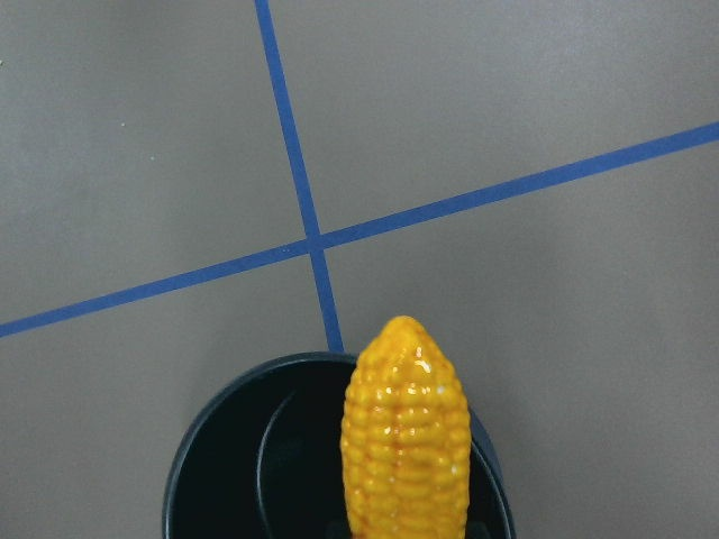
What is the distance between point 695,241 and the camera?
0.944ft

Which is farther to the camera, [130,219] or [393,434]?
[130,219]

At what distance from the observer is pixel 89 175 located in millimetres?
405

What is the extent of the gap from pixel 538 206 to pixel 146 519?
339 millimetres

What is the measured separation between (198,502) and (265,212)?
18.5 cm

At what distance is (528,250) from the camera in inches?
12.26

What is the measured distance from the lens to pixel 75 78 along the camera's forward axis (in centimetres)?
41.9

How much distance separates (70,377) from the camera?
393mm

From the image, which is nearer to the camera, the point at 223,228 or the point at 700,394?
the point at 700,394

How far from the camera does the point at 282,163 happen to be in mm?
361

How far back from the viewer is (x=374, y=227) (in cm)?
33.9

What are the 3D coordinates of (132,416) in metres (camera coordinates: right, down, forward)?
(-0.165, 0.108, 0.375)

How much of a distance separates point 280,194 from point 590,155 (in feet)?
0.65

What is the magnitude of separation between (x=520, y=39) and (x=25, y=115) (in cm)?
39.4

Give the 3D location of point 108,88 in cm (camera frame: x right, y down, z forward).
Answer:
(-19.9, -14.2, 40.9)

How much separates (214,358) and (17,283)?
18.8cm

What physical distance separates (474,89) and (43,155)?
0.34m

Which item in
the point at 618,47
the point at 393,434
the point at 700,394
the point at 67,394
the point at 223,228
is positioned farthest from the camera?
the point at 67,394

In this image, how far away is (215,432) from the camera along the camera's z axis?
0.918ft

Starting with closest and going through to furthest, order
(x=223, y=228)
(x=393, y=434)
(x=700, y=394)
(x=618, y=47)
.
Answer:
(x=393, y=434) → (x=700, y=394) → (x=618, y=47) → (x=223, y=228)

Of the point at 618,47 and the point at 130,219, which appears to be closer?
the point at 618,47

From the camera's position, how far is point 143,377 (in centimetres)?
37.6

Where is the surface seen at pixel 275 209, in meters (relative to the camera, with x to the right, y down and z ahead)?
(-0.058, -0.040, 0.359)
